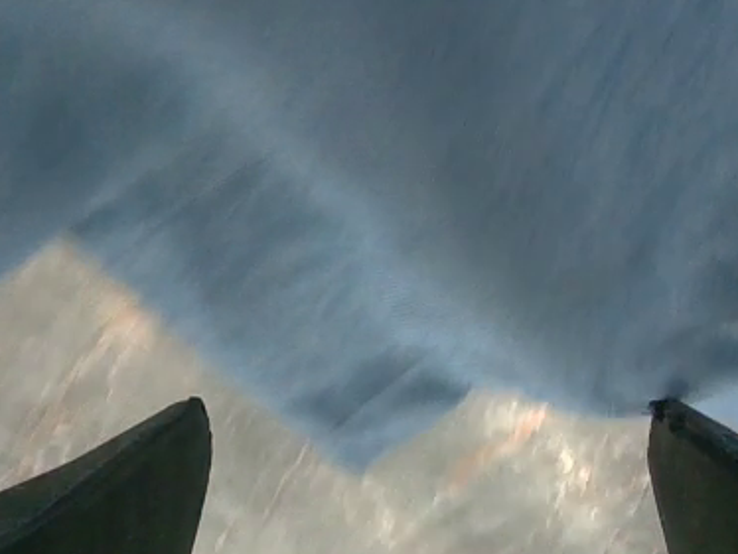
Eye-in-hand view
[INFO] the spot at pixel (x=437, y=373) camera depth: 7.2 inches.
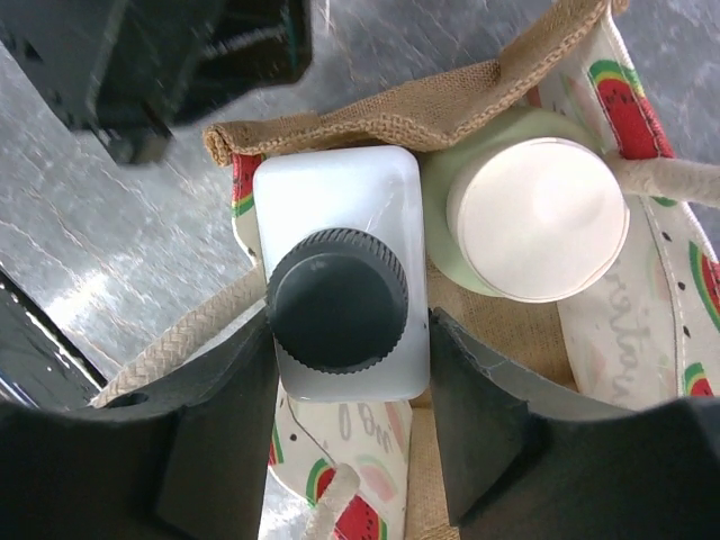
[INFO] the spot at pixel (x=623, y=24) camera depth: 9.5 inches.
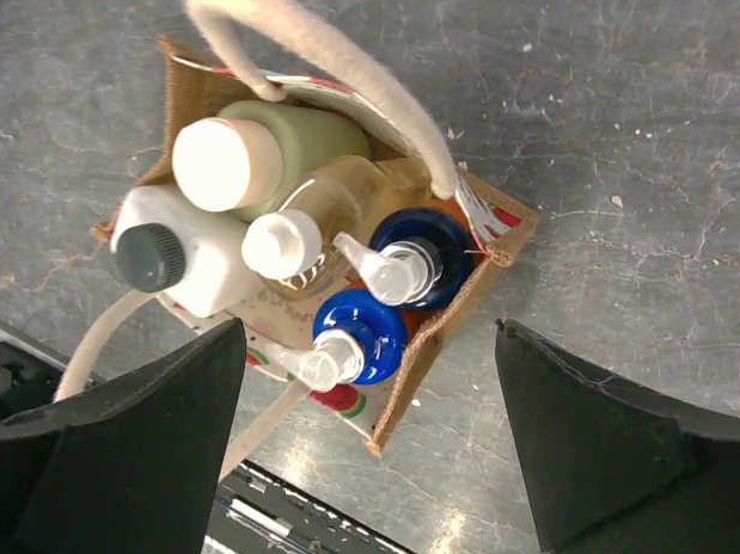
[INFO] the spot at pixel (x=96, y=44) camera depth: 17.1 inches.
